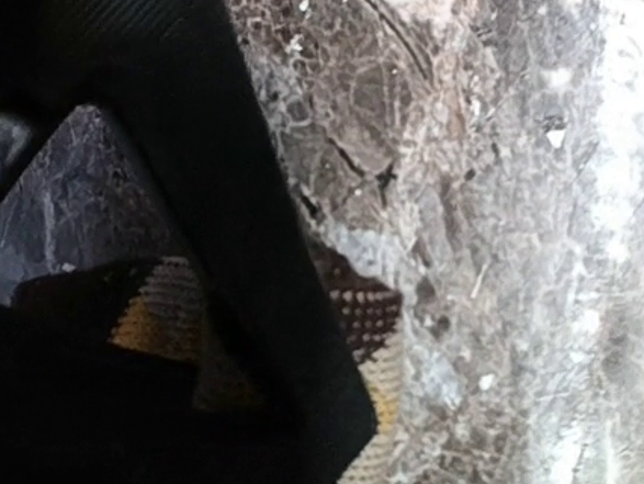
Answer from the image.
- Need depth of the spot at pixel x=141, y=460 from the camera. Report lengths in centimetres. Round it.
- 5 centimetres or so.
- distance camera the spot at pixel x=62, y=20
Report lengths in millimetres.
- I'd say 30 millimetres.
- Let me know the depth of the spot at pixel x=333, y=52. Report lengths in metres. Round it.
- About 0.10 metres.
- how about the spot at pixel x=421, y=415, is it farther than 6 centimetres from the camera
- yes
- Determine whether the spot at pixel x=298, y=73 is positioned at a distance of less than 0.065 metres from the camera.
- no
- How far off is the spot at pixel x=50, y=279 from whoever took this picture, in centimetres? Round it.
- Approximately 10 centimetres.
